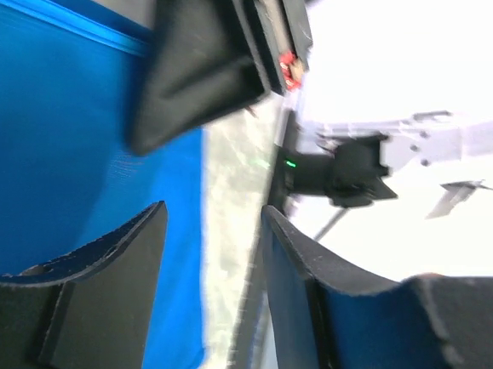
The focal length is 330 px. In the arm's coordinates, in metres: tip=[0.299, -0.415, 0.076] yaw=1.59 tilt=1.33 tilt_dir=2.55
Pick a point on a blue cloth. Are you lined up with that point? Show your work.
Blue cloth: at (48, 178)
Spot straight below the gripper: (110, 206)
Offset right in the image ≈ -0.038 m
Offset up in the image ≈ 0.014 m
Image right, in the arm's axes = (cos(yaw), sin(yaw)) = (cos(1.59), sin(1.59)) = (-0.019, 1.000)
Image up, in the arm's axes = (-sin(yaw), cos(yaw)) = (-1.000, -0.019)
Move = offset right × image right + offset up × image up = -0.038 × (-0.019, 1.000) + 0.014 × (-1.000, -0.019) = (-0.013, -0.038) m
Target = tip + move = (0.299, -0.415) + (-0.013, -0.038) = (0.286, -0.453) m
Distance to move = √((-0.013)² + (-0.038)²) = 0.040 m
Lined up (within 0.02 m)? 0.040 ≥ 0.02, so no
